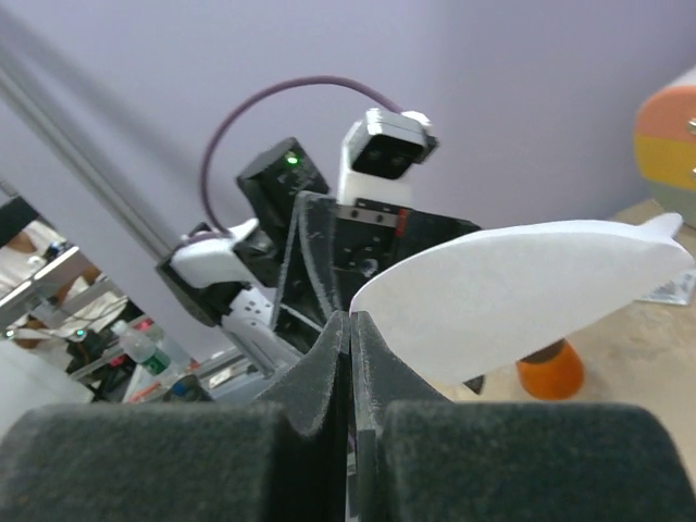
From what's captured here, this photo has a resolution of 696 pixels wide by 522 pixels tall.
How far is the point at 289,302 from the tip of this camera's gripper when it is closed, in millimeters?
168

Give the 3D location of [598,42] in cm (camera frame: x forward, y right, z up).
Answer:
(72.1, 38.7, 33.6)

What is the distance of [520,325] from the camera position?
163mm

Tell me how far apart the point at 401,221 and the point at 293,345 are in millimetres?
115

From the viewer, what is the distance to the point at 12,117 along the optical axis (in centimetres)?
80.1

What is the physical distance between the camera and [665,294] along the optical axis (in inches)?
26.48

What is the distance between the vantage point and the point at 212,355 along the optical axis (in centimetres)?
115.6

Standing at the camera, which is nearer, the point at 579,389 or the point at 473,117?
the point at 579,389

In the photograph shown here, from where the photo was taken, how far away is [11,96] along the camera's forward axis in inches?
27.45

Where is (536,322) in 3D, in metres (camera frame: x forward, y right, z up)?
(0.162, 0.065, -0.021)

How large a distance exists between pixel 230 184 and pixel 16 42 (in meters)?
0.358

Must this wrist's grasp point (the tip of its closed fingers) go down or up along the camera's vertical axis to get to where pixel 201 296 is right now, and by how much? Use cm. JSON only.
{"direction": "down", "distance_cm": 3.0}

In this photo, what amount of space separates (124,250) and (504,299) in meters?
0.955

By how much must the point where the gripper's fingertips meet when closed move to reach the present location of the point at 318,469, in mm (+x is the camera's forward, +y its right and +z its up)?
(-97, -4, -6)

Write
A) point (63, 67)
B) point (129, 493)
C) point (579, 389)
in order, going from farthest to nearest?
point (63, 67) → point (579, 389) → point (129, 493)

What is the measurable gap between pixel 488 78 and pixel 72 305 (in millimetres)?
1065

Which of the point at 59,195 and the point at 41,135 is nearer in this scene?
the point at 41,135

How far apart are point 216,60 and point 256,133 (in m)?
0.121

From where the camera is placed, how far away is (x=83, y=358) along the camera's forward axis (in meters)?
1.645

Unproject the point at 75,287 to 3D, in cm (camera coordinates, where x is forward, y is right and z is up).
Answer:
(126.1, -72.6, -7.1)

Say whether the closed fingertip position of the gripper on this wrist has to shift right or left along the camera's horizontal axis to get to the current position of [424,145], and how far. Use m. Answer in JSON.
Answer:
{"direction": "right", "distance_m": 0.050}

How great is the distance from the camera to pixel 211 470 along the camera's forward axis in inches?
1.22

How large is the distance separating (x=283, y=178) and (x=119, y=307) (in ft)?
4.359

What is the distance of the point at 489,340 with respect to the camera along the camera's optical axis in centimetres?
16.8

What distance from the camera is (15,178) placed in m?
0.913

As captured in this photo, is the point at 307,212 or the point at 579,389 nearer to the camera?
the point at 307,212

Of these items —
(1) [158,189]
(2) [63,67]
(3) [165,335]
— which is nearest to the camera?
(2) [63,67]
